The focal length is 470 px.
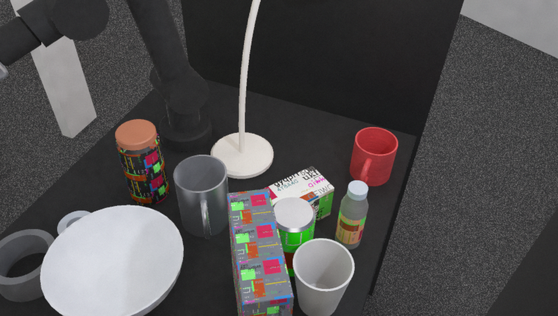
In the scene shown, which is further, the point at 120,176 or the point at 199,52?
the point at 199,52

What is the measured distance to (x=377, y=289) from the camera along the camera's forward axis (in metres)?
1.613

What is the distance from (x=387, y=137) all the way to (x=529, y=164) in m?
1.495

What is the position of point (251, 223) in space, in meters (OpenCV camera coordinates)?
(-0.034, 0.080, 0.578)

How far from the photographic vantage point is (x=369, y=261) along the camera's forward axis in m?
0.767

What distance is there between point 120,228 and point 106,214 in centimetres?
3.3

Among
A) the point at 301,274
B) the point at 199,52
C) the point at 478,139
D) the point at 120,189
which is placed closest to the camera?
the point at 301,274

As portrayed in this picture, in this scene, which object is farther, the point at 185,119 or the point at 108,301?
the point at 185,119

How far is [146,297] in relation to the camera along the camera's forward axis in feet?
2.312

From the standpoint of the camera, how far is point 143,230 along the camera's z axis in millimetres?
759

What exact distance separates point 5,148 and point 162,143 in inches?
58.05

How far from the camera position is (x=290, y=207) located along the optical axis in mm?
687

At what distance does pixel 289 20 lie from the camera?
1.037 meters

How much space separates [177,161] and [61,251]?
0.285 metres

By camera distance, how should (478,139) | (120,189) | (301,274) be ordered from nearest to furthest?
1. (301,274)
2. (120,189)
3. (478,139)

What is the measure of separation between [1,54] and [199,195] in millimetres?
340

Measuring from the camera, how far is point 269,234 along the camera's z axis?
1.858ft

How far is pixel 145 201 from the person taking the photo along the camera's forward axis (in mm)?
825

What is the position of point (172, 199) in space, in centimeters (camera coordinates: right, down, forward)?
(-19.2, 7.4, 85.2)

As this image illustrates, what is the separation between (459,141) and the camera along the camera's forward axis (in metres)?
2.181

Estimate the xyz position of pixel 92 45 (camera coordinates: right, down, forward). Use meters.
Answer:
(-1.070, -0.644, 2.701)

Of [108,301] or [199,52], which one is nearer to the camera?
[108,301]

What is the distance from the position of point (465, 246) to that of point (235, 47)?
3.840 ft
